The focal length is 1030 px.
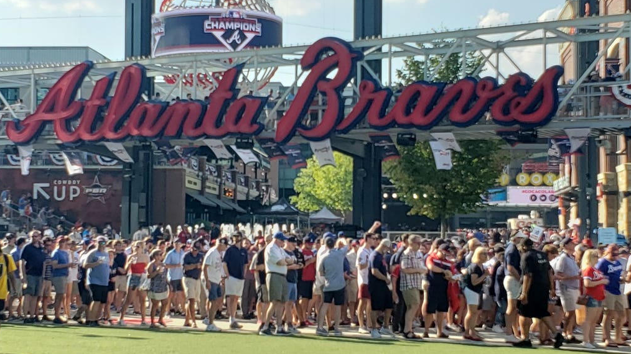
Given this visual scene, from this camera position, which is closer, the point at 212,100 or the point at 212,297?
the point at 212,297

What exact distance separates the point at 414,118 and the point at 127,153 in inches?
504

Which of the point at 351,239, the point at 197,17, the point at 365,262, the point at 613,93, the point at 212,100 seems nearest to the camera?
the point at 365,262

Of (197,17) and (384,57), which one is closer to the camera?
(384,57)

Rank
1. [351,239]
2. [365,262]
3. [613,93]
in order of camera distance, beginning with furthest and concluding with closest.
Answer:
1. [613,93]
2. [351,239]
3. [365,262]

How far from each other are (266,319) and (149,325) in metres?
3.10

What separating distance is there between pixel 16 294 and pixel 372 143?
55.5 ft

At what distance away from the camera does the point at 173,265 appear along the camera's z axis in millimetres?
20923

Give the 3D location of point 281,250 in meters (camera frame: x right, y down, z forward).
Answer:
(-0.60, 1.31, 18.33)

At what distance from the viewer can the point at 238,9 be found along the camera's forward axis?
61.1 m

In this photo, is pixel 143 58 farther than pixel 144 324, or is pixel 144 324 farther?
pixel 143 58

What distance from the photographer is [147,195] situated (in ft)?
136

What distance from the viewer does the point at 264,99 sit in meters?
35.0

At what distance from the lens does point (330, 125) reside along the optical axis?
3364cm

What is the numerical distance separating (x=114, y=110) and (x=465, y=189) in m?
15.0

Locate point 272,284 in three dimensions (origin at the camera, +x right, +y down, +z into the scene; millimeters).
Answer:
(-757, 1891, 18085)

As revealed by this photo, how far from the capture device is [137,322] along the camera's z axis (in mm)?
21204

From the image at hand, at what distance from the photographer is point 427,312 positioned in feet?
59.3

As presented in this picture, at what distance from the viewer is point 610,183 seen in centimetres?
4934

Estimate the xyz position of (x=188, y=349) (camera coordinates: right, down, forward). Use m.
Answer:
(-1.92, 2.60, 15.57)

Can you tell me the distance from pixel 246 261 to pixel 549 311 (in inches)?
272

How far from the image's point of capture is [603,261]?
57.1ft

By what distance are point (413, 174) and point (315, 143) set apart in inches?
382
